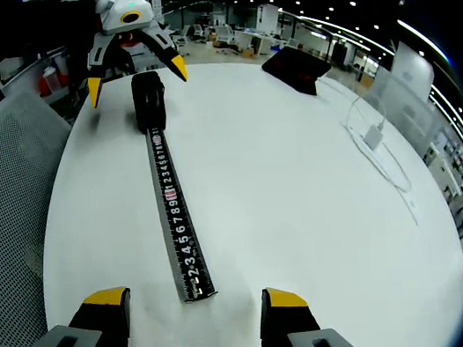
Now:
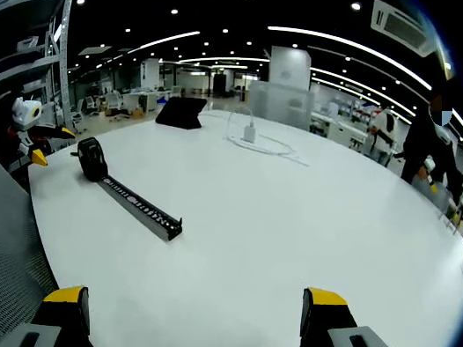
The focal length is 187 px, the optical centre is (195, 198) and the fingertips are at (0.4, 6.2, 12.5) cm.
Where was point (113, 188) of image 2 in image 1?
[157, 151]
